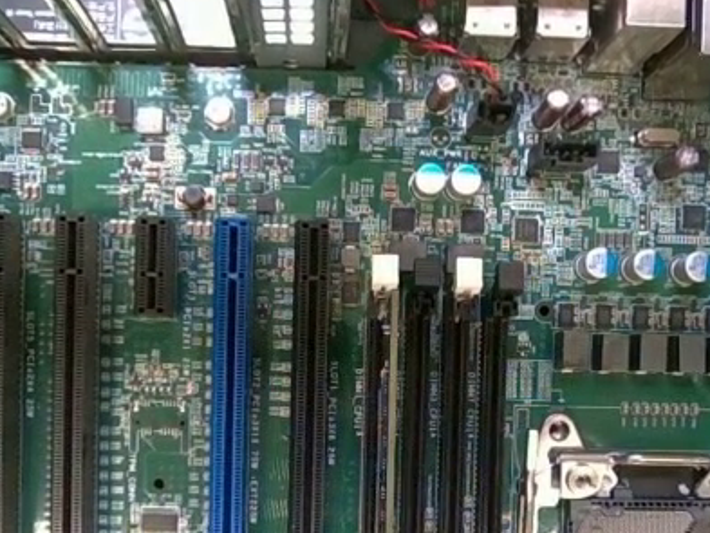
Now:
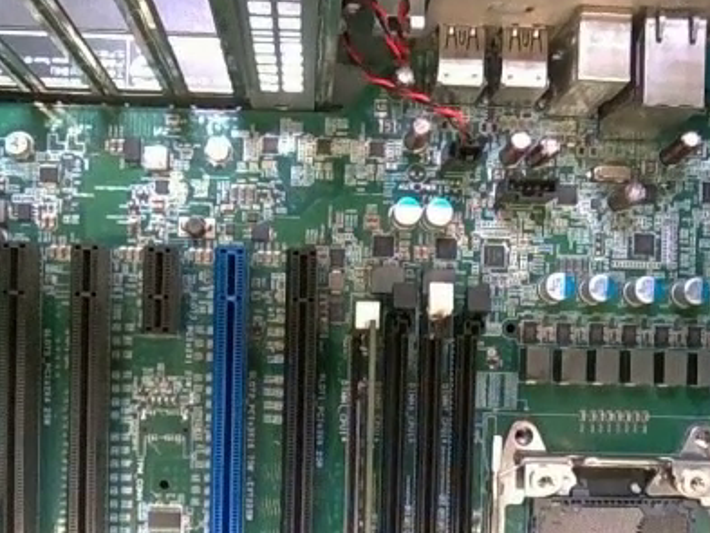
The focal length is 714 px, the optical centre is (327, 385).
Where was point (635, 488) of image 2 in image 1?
[683, 489]
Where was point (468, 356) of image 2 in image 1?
[498, 342]
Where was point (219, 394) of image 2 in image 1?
[220, 383]
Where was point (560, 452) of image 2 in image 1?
[600, 449]
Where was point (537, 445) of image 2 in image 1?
[574, 441]
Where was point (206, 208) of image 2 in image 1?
[206, 177]
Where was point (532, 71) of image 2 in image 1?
[571, 20]
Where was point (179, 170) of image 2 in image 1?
[176, 135]
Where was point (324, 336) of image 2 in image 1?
[336, 320]
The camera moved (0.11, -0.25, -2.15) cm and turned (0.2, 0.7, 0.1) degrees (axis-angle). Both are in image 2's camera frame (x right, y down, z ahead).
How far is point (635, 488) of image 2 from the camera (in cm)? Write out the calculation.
In image 1: (683, 489)
Lens distortion: small
Without the rotation = (683, 489) rotated by (-0.2, -0.7, -0.1) degrees = (673, 490)
Parallax in x = 673 − 635 = 38 px
Pixels from centre = 673 − 327 = 346 px
Depth = (focal length × move right − pixels from centre × move ahead) / parallax = (714 × 0.11 − 346 × (-2.15)) / 38 = (78.54 − (-743.9)) / 38 = 822.44 / 38 = 21.6 cm
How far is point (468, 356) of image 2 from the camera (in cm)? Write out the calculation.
In image 1: (498, 342)
Lens distortion: small
Without the rotation = (498, 342) rotated by (-0.2, -0.7, -0.1) degrees = (489, 344)
Parallax in x = 489 − 468 = 21 px
Pixels from centre = 489 − 327 = 162 px
Depth = (focal length × move right − pixels from centre × move ahead) / parallax = (714 × 0.11 − 162 × (-2.15)) / 21 = (78.54 − (-348.3)) / 21 = 426.84 / 21 = 20.3 cm
